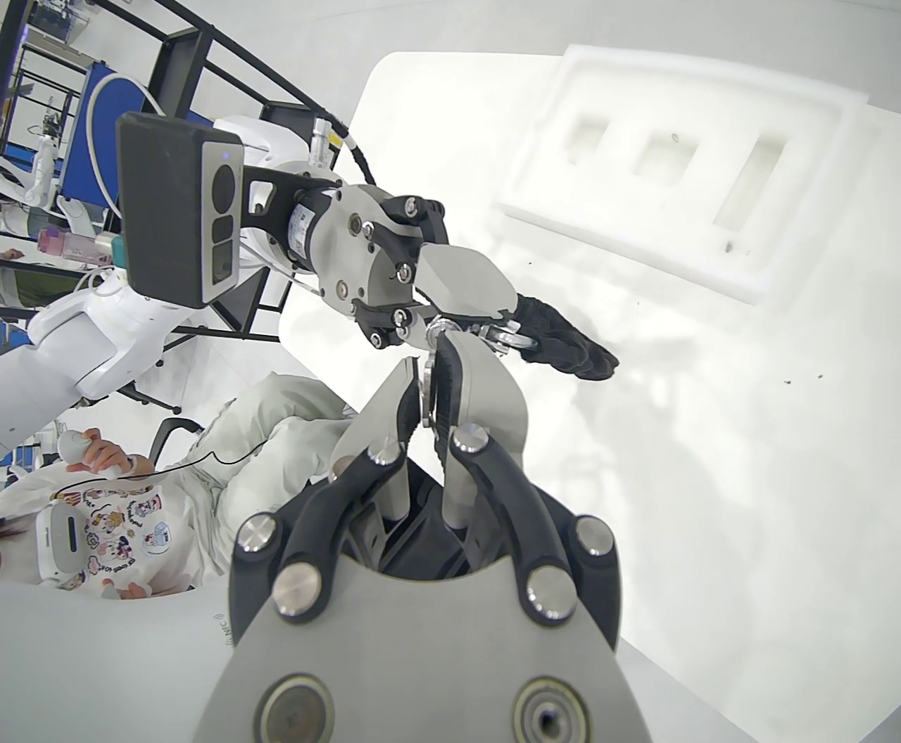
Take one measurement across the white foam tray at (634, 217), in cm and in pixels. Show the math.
True size ≈ 21.3 cm
Edges: (641, 261), (715, 59)
Apparent size = sqrt((715 - 641)^2 + (261 - 59)^2) = 215 px
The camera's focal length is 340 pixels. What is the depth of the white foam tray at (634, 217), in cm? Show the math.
Depth = focal length * true size / apparent size = 340 * 21.3 / 215 = 33.7 cm
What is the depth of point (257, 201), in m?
0.199
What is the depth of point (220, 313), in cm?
123.8
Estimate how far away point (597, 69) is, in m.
0.357
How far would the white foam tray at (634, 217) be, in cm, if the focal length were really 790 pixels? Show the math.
Depth = focal length * true size / apparent size = 790 * 21.3 / 215 = 78.3 cm
